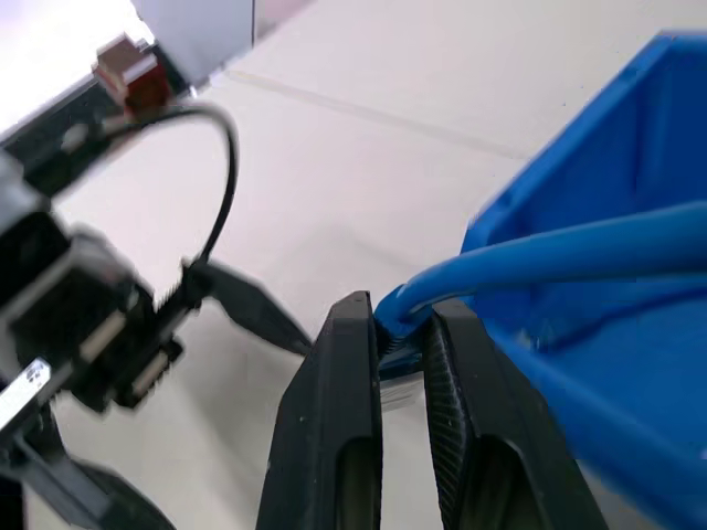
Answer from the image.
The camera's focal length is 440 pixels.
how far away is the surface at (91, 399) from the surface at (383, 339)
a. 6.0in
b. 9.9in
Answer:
a. 6.0in
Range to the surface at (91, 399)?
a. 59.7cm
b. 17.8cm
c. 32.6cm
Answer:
b. 17.8cm
